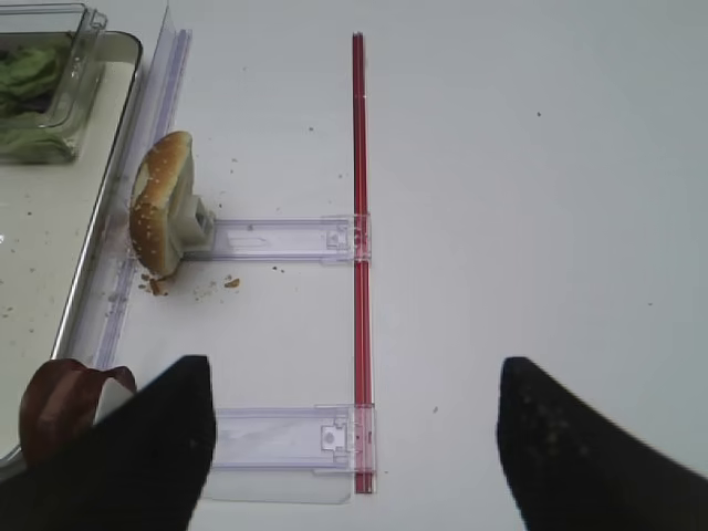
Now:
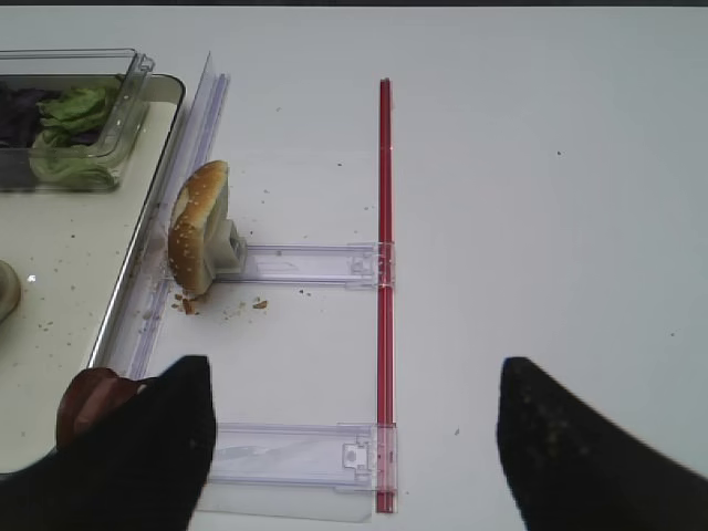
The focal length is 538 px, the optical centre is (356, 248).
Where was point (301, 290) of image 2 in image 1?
[274, 267]
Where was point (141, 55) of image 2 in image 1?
[91, 11]
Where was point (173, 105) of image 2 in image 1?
[130, 65]
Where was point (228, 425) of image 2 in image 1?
hidden
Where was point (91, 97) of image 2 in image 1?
[40, 59]
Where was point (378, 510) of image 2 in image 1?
[357, 491]
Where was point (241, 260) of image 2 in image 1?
[210, 236]
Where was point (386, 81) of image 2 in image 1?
[359, 35]
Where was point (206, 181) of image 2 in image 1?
[167, 156]
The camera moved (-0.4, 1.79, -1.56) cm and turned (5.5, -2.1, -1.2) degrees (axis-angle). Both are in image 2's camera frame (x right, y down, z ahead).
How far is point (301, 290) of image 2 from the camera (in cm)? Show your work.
Same point in image 1: (274, 267)
Lens distortion: small
With the camera's turn undone = (274, 267) rotated by (-5.5, 2.1, 1.2) degrees = (293, 317)
Shift in y = 317 - 290 = 27 px
Pixels from centre = 317 - 248 = 69 px
Depth = (focal length * move down - pixels from centre * move ahead) / shift = (538 * 1.79 - 69 * (-1.56)) / 27 = (963.02 - (-107.64)) / 27 = 1070.66 / 27 = 39.7 cm
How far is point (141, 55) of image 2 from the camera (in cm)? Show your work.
Same point in image 1: (91, 11)
Lens distortion: small
With the camera's turn undone = (91, 11) rotated by (-5.5, 2.1, 1.2) degrees = (128, 69)
Shift in y = 69 - 55 = 14 px
Pixels from centre = 69 - 248 = -179 px
Depth = (focal length * move down - pixels from centre * move ahead) / shift = (538 * 1.79 - (-179) * (-1.56)) / 14 = (963.02 - 279.24) / 14 = 683.78 / 14 = 48.8 cm
